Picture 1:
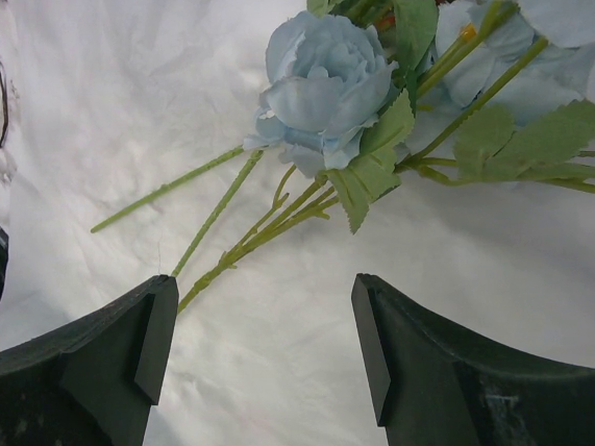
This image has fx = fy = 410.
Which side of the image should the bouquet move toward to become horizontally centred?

left

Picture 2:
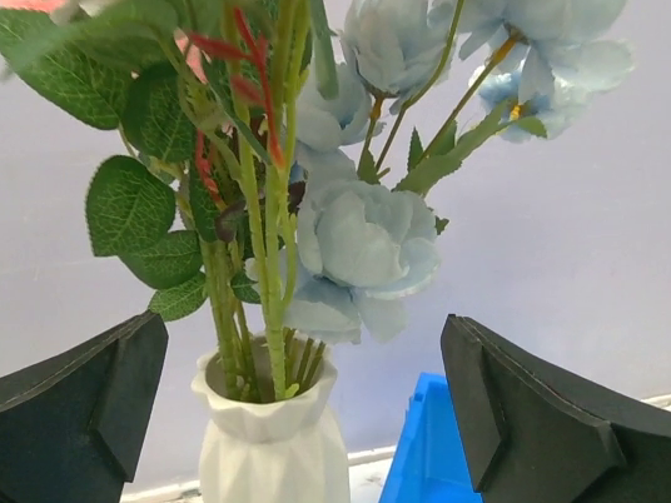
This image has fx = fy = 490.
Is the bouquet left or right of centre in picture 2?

left

